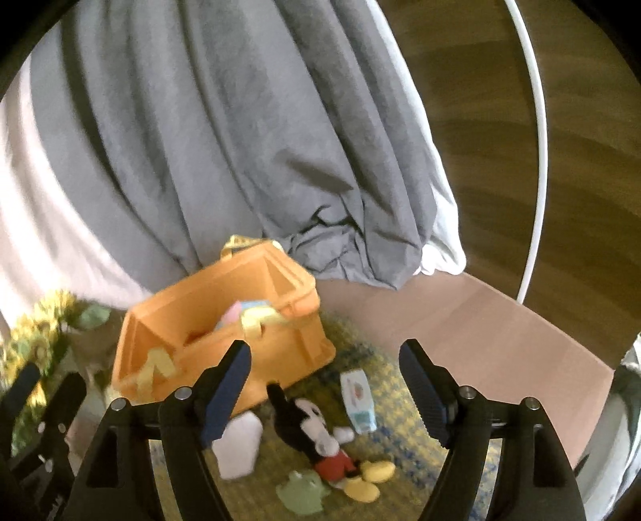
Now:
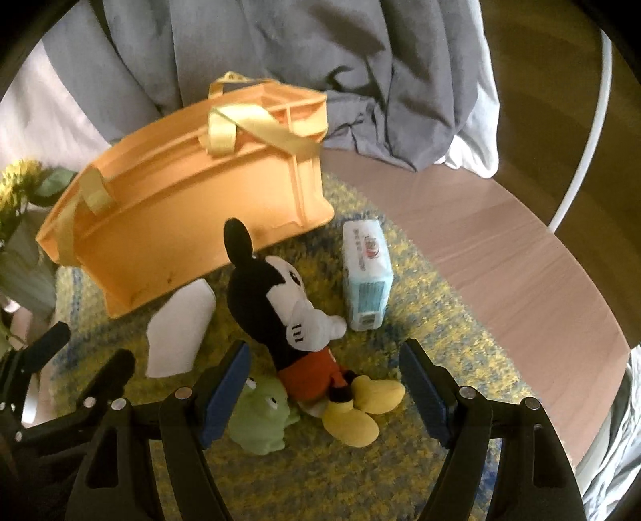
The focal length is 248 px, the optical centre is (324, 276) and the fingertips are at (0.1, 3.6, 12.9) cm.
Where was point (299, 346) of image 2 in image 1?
[323, 454]
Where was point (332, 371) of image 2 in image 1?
[346, 463]
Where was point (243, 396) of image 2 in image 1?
[295, 482]
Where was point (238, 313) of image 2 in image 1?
[281, 434]
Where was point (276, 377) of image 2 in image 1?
[313, 469]
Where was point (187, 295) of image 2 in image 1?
[241, 423]
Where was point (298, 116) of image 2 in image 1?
[298, 299]
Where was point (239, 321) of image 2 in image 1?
[282, 438]
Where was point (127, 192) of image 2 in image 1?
[191, 366]
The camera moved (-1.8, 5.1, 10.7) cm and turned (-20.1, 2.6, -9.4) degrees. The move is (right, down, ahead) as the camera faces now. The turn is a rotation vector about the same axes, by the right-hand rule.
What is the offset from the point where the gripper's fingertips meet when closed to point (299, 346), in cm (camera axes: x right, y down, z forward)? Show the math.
In image 1: (323, 454)
Lens distortion: too large to triangulate
Estimated depth ≈ 11.2 cm
Right of the camera = (x − centre x) × depth ÷ focal length = (299 − 324) × 11.2 ÷ 248 = -1.1 cm
Down from the camera = (y − centre y) × depth ÷ focal length = (346 − 276) × 11.2 ÷ 248 = 3.2 cm
Offset = (right, down, depth) − fingertips = (-1.1, 3.2, 11.2) − (0.1, 3.6, 12.9) = (-1.2, -0.4, -1.7) cm
Between the fingers? yes
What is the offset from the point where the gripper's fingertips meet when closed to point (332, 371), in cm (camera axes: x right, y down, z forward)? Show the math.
In image 1: (346, 463)
Lens distortion: too large to triangulate
Estimated depth ≈ 14.1 cm
Right of the camera ≈ 0.5 cm
Down from the camera ≈ 5.7 cm
Offset = (right, down, depth) − fingertips = (0.5, 5.7, 14.1) − (0.1, 3.6, 12.9) = (0.4, 2.1, 1.2) cm
Between the fingers? no
